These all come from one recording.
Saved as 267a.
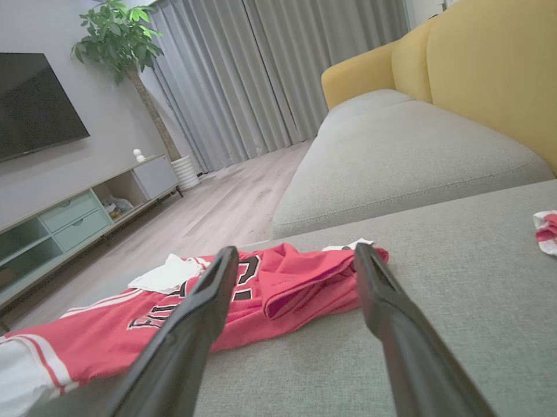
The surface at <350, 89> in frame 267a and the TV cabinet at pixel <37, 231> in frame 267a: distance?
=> Approx. 2.64 meters.
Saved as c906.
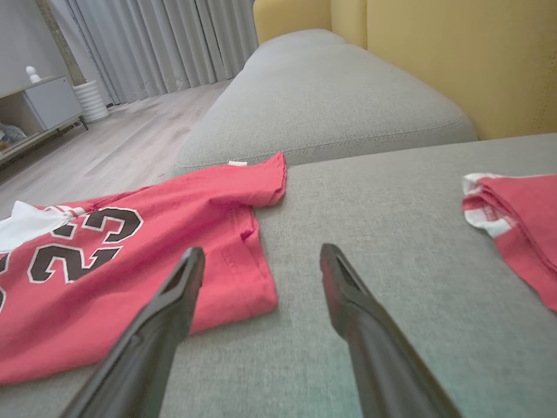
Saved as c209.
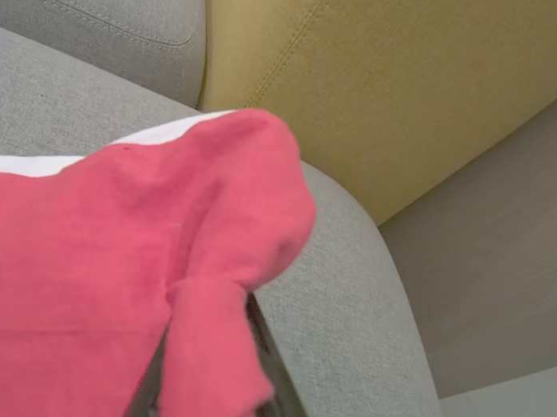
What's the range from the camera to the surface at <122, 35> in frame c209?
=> Approx. 0.40 meters.
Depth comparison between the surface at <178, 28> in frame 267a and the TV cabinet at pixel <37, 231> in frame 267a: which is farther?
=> The surface at <178, 28> in frame 267a.
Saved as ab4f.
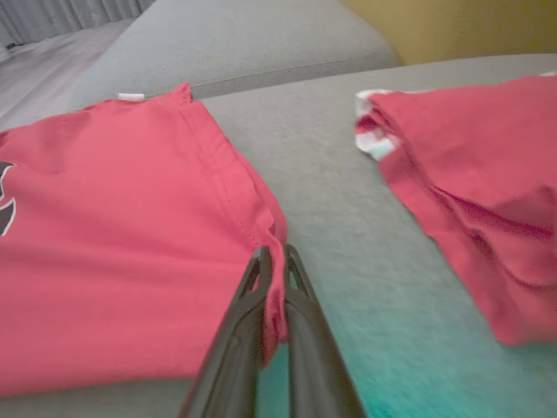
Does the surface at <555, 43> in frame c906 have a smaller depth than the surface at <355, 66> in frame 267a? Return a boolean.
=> True
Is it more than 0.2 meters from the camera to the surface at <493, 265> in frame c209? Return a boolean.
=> True
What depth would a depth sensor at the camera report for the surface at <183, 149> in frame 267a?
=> Approx. 3.90 meters.
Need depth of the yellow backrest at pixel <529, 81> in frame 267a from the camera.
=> Approx. 0.54 meters.
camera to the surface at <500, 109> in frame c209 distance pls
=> Approx. 0.46 meters.
